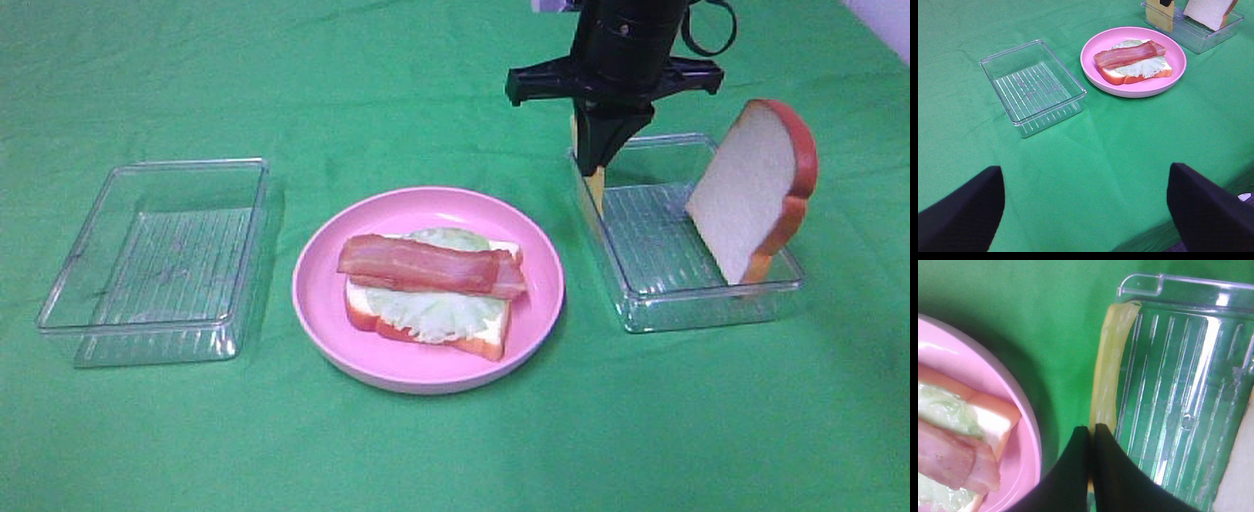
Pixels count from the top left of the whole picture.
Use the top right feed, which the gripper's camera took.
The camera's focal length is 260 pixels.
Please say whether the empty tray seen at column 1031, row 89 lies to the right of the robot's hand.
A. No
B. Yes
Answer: A
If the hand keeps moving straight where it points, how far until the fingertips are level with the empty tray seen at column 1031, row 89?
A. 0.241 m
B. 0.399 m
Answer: B
